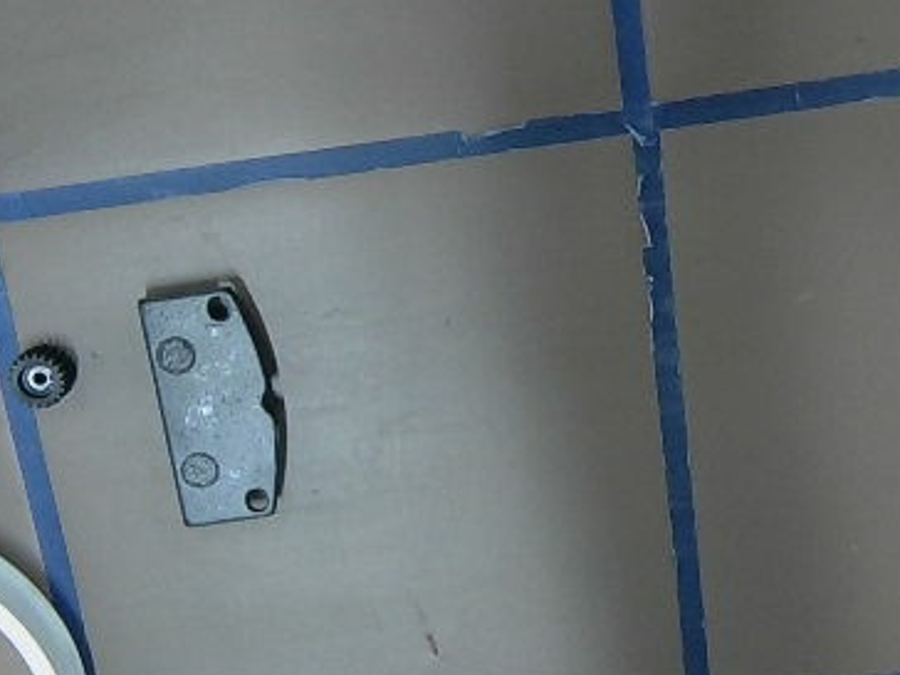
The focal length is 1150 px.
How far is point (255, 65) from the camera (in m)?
0.397
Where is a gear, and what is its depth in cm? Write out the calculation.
Location: (48, 367)
Edges: (11, 375), (75, 375)
Apparent size = 75 − 11 = 64 px
True size ≈ 2.3 cm
Distance from the camera = focal length × true size / apparent size = 1150 × 2.3 / 64 = 41.3 cm
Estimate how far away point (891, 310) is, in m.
0.423
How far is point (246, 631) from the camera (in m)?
0.449
